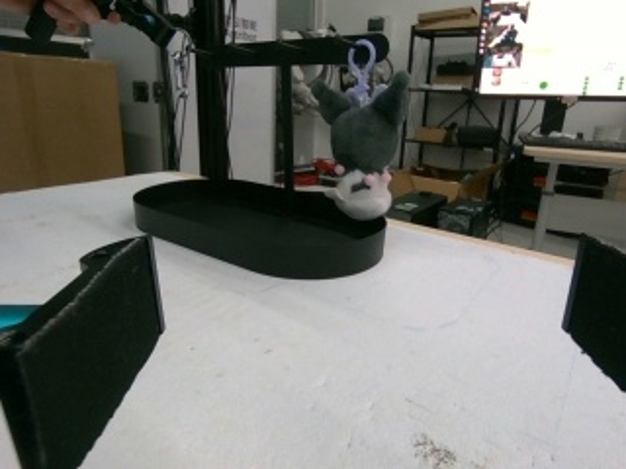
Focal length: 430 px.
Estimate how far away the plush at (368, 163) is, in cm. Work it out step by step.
Physical size ≈ 10.5 cm
Edges: (362, 105), (375, 217)
Apparent size = √((375 - 362)² + (217 - 105)²) = 113 px
Distance from the camera = focal length · physical size / apparent size = 430 · 10.5 / 113 = 40.0 cm
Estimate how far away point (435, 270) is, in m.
0.375
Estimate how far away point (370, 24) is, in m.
3.259
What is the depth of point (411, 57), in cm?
308.3
